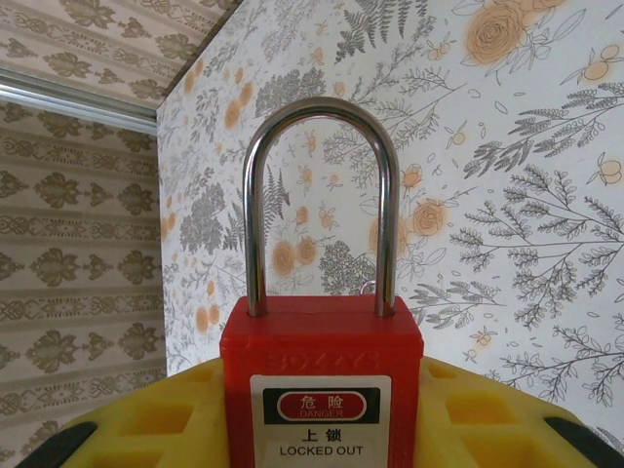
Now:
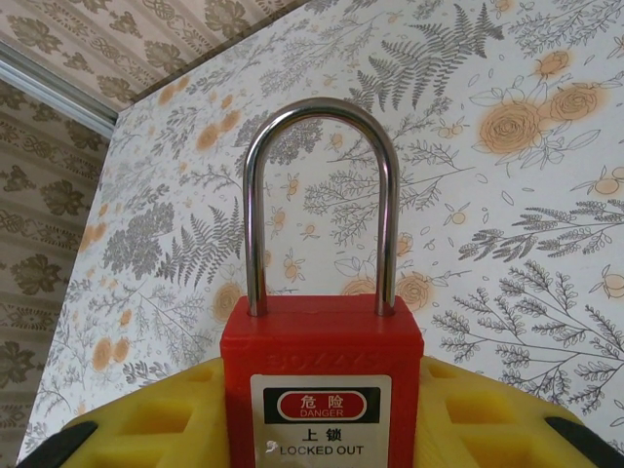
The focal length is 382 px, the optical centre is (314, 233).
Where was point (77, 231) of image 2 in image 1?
[156, 224]
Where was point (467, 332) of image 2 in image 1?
[481, 244]
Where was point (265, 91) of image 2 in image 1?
[268, 55]
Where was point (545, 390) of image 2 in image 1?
[555, 282]
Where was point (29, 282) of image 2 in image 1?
[134, 274]
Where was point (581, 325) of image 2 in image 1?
[582, 216]
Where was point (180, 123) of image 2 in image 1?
[207, 107]
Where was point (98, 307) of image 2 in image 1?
[189, 283]
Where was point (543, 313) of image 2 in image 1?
[546, 212]
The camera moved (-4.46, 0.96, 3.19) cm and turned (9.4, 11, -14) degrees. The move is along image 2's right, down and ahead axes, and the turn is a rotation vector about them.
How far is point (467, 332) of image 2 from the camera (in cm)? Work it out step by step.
Match in image 1: (481, 244)
Lens distortion: small
Without the rotation = (481, 244) rotated by (-9.4, -11, 14) degrees = (388, 335)
Disparity in x = 388 - 467 = -79 px
Pixels from centre = 388 - 314 = 74 px
Depth = (focal length · move right - pixels from centre · move ahead) / disparity = (382 · (-4.46) - 74 · 3.19) / (-79) = (-1703.72 - 236.06) / (-79) = -1939.78 / (-79) = 24.6 cm
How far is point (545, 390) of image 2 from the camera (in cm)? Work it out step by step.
Match in image 1: (555, 282)
Lens distortion: small
Without the rotation = (555, 282) rotated by (-9.4, -11, 14) degrees = (446, 386)
Disparity in x = 446 - 545 = -99 px
Pixels from centre = 446 - 314 = 132 px
Depth = (focal length · move right - pixels from centre · move ahead) / disparity = (382 · (-4.46) - 132 · 3.19) / (-99) = (-1703.72 - 421.08) / (-99) = -2124.8 / (-99) = 21.5 cm
